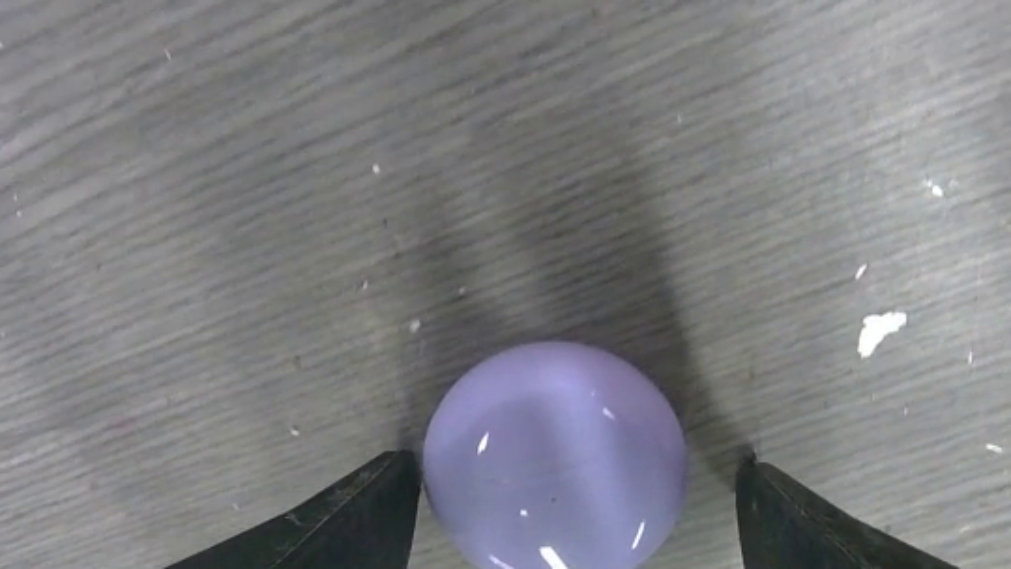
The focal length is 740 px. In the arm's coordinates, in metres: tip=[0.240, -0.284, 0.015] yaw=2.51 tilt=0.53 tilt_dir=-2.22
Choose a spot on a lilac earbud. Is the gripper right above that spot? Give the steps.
Lilac earbud: at (553, 452)
Where the gripper would land: (573, 471)
Gap right in the image ~ -0.004 m
Gap up in the image ~ 0.013 m
Image right, in the arm's axes = (cos(yaw), sin(yaw)) = (cos(2.51), sin(2.51)) = (-0.807, 0.590)
Image up, in the arm's axes = (-sin(yaw), cos(yaw)) = (-0.590, -0.807)
Move = gap right * image right + gap up * image up = -0.004 * (-0.807, 0.590) + 0.013 * (-0.590, -0.807) = (-0.004, -0.013) m
New position = tip + move = (0.240, -0.284) + (-0.004, -0.013) = (0.236, -0.297) m
Distance to move = sqrt((-0.004)**2 + (-0.013)**2) = 0.014 m
Lined up (within 0.02 m)? 0.014 < 0.02, so yes
